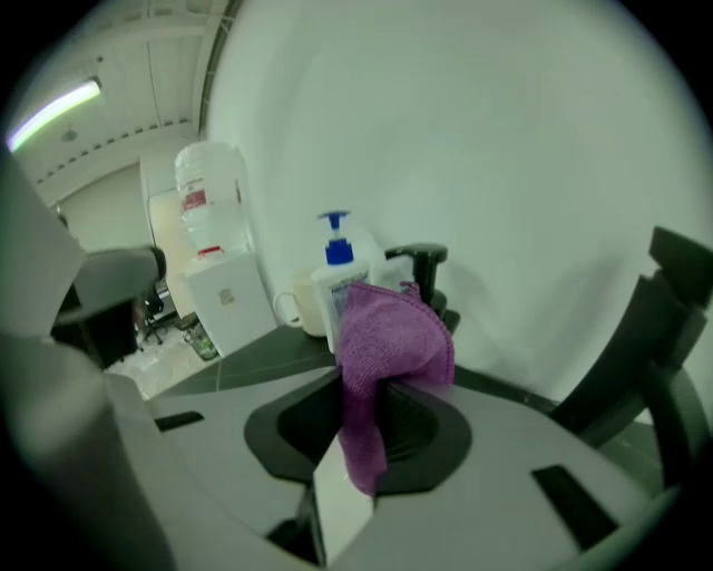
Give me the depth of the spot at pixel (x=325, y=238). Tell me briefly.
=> 284 mm.
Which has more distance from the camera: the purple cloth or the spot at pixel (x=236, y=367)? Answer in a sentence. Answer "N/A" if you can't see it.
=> It would be the spot at pixel (x=236, y=367).
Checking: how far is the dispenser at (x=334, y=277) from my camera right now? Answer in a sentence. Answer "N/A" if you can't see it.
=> The dispenser at (x=334, y=277) sits about 175 mm away.
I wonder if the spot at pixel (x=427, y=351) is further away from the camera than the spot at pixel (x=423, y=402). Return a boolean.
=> True
